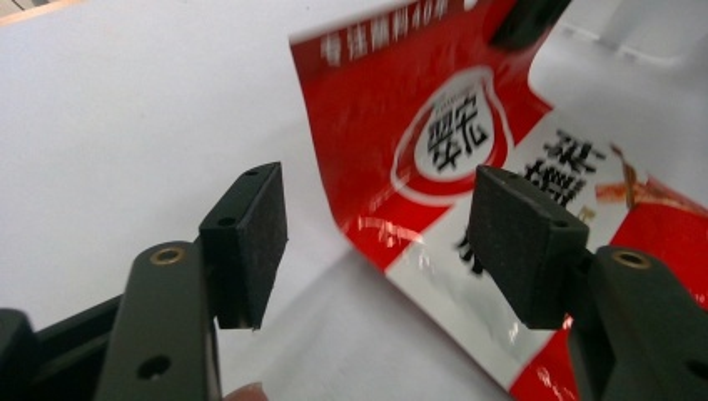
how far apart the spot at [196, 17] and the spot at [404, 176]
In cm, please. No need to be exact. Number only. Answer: 22
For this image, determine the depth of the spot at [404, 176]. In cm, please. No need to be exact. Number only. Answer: 18
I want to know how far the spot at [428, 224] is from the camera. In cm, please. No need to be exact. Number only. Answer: 17
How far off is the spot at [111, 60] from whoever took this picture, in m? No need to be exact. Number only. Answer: 0.24
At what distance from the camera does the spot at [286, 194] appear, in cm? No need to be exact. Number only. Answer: 18
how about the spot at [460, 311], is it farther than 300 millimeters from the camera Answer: no
